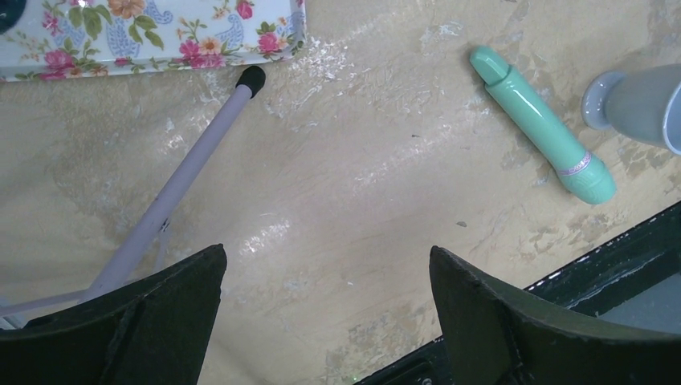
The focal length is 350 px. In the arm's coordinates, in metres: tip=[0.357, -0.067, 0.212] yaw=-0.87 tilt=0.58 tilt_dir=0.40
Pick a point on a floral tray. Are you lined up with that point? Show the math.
Floral tray: at (74, 38)
Where the gripper would land: (296, 162)
Error right in the picture ≈ -0.169 m
Error up in the picture ≈ 0.106 m
Picture right, in the arm's axes = (cos(yaw), sin(yaw)) = (cos(-0.87), sin(-0.87)) = (0.645, -0.764)
Picture up, in the arm's axes = (-sin(yaw), cos(yaw)) = (0.764, 0.645)
Move = error right × picture right + error up × picture up = -0.169 × (0.645, -0.764) + 0.106 × (0.764, 0.645) = (-0.028, 0.197) m
Goal = tip + move = (0.357, -0.067) + (-0.028, 0.197) = (0.329, 0.130) m
Length of the move = √((-0.028)² + 0.197²) = 0.199 m
Lined up (within 0.02 m)? 0.199 ≥ 0.02, so no
